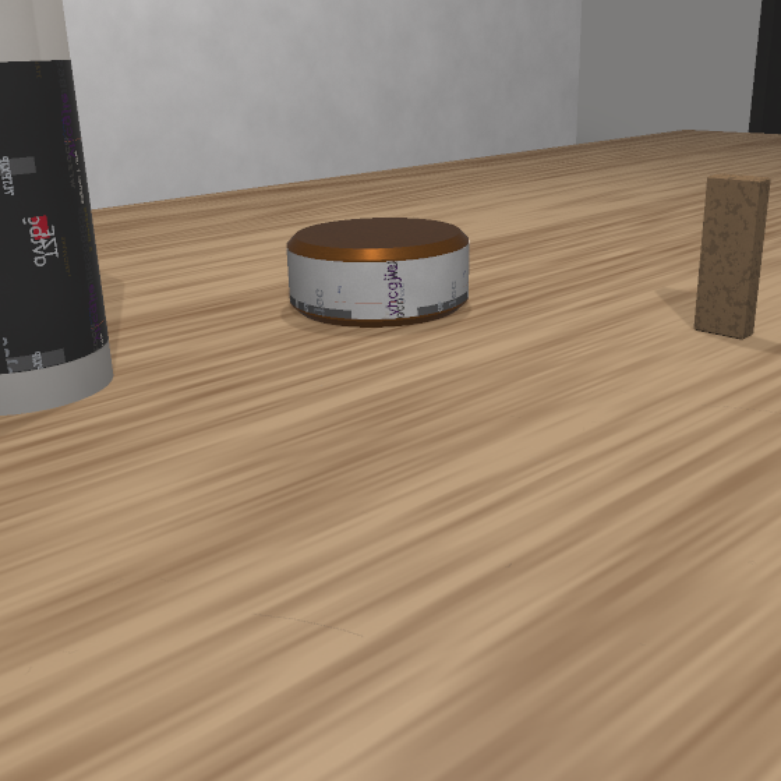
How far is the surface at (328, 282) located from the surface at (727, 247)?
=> 6.5 inches.
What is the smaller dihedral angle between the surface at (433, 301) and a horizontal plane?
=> 90 degrees.
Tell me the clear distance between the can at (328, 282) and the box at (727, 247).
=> 4.0 inches.
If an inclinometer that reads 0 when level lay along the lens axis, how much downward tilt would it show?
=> 20 degrees.
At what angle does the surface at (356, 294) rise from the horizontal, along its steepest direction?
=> 90 degrees.
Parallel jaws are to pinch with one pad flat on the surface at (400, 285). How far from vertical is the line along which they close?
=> 90 degrees.
